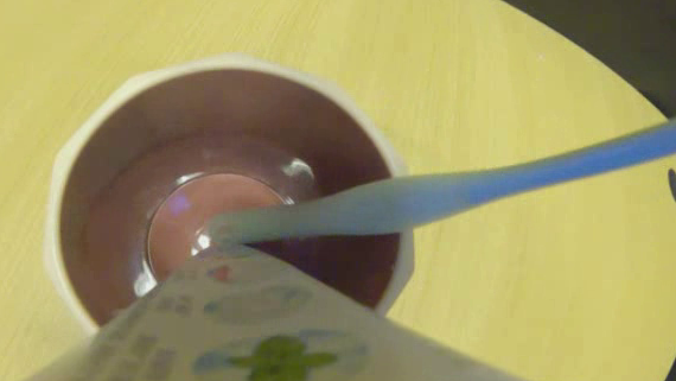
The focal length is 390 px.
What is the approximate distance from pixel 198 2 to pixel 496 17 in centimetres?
26.0

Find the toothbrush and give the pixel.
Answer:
[472,176]

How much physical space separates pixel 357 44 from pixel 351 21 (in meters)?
0.02

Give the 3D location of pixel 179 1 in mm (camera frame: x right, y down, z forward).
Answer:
(-99, -150, 225)

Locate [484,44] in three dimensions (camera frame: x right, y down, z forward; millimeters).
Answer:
(128, -130, 287)

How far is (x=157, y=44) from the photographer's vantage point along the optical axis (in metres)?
0.21

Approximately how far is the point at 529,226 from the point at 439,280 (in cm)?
8.0

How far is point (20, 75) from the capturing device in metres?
0.18

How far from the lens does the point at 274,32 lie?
0.23m

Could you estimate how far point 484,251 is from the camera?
0.21 meters

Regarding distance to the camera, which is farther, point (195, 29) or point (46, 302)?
point (195, 29)

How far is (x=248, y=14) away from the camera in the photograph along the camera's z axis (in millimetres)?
233

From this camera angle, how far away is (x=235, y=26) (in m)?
0.23

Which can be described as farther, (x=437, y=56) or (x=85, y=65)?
(x=437, y=56)

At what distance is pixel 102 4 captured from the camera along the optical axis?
21.1 centimetres

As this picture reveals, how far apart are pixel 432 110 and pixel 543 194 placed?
99mm

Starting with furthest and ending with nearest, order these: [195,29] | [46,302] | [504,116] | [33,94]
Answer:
[504,116]
[195,29]
[33,94]
[46,302]

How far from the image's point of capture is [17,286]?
0.459 ft
